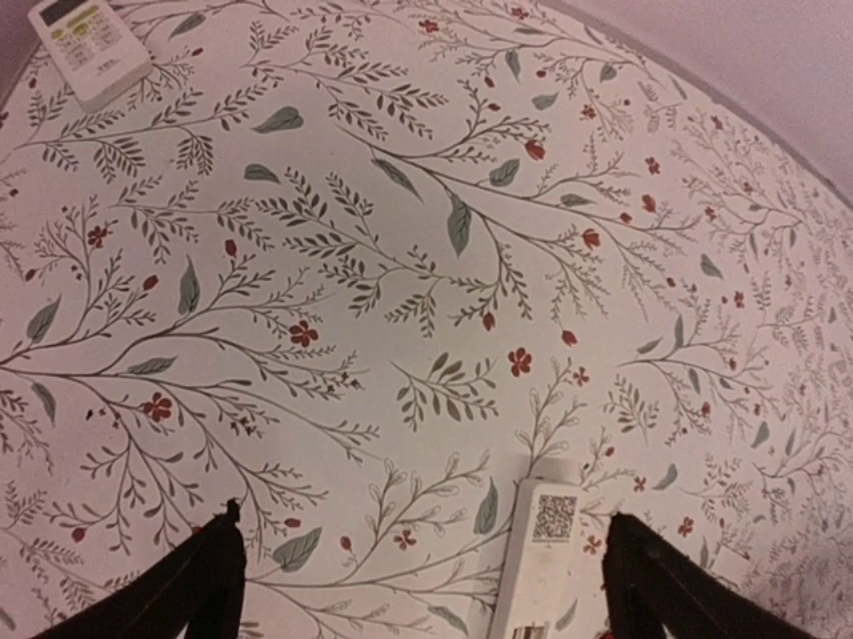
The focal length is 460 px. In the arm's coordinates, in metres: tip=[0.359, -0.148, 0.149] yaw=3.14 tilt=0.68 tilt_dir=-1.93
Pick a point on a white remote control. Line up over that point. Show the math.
White remote control: pixel (93, 47)
Where the gripper would land: (350, 460)
Offset right in the picture ≈ -0.192 m
Offset up in the picture ≈ 0.251 m
Picture right, in the arm's axes = (cos(yaw), sin(yaw)) = (cos(3.14), sin(3.14)) = (-1.000, 0.002)
Picture up, in the arm's axes = (-sin(yaw), cos(yaw)) = (-0.002, -1.000)
Move = offset right × picture right + offset up × picture up = -0.192 × (-1.000, 0.002) + 0.251 × (-0.002, -1.000) = (0.191, -0.251) m
Goal = tip + move = (0.359, -0.148) + (0.191, -0.251) = (0.550, -0.399) m
Distance to move = √(0.191² + (-0.251)²) = 0.315 m
Lined up before moving (within 0.02 m)? 0.315 ≥ 0.02, so no
